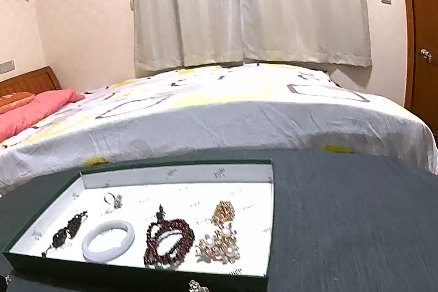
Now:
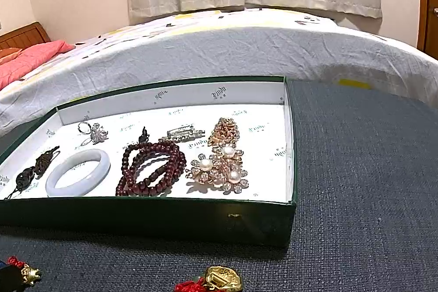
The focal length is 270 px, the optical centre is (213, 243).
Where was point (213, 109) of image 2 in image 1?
[214, 187]
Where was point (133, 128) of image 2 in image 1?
[150, 201]
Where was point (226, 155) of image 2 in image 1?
[224, 235]
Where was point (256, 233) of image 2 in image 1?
out of view
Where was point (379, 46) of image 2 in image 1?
[359, 111]
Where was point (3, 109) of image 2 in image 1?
[21, 158]
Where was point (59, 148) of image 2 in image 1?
[87, 213]
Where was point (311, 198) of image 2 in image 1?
[284, 264]
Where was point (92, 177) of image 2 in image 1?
[121, 245]
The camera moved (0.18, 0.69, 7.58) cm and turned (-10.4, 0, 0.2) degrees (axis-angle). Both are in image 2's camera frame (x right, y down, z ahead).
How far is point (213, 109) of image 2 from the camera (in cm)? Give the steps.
Same point in image 1: (214, 187)
Lens distortion: too large to triangulate
Estimated depth ≈ 27.6 cm
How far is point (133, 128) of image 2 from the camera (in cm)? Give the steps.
Same point in image 1: (150, 201)
Lens distortion: too large to triangulate
Estimated depth ≈ 27.5 cm
